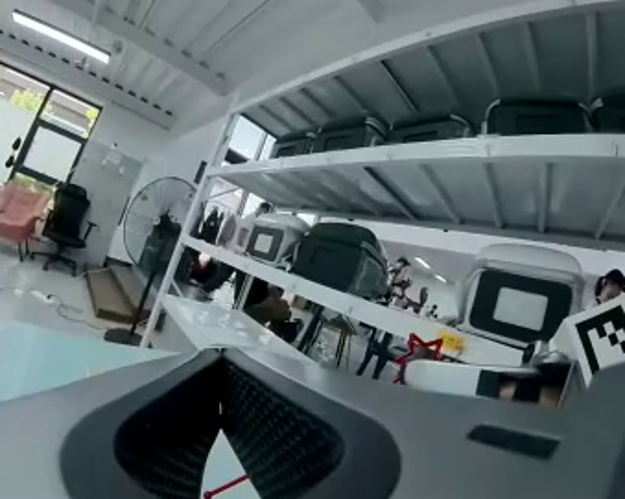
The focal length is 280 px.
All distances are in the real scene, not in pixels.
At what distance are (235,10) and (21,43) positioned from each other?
11.768 feet

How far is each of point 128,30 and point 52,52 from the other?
2.016 metres

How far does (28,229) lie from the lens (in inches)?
83.38

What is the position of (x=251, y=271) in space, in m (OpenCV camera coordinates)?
(-0.215, 0.083, 1.001)

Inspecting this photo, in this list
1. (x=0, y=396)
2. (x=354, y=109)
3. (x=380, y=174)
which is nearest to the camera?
(x=0, y=396)

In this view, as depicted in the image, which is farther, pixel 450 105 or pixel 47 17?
pixel 47 17

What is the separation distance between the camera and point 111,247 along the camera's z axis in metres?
3.385

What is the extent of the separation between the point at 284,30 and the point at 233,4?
0.484 meters

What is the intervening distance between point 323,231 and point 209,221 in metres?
4.367

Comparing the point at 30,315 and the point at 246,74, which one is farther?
the point at 246,74

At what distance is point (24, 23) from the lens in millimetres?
1178

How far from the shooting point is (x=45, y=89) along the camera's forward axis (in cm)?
240.2

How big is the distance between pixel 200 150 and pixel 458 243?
4.390 meters

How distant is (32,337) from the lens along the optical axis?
18.01 inches

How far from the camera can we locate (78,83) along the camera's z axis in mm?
2658

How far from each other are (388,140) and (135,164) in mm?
3851

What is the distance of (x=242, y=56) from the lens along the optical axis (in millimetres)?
2328

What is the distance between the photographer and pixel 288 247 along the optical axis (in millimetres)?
1176

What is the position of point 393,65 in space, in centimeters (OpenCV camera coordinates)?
(34.4, -66.5, 94.7)

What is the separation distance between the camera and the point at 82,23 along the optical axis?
1.716 meters

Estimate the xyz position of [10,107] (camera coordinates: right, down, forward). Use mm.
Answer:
(-4196, -2001, 2086)

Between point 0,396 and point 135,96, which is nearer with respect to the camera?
point 0,396

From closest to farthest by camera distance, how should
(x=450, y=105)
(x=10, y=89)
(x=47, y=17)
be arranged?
(x=450, y=105) → (x=47, y=17) → (x=10, y=89)
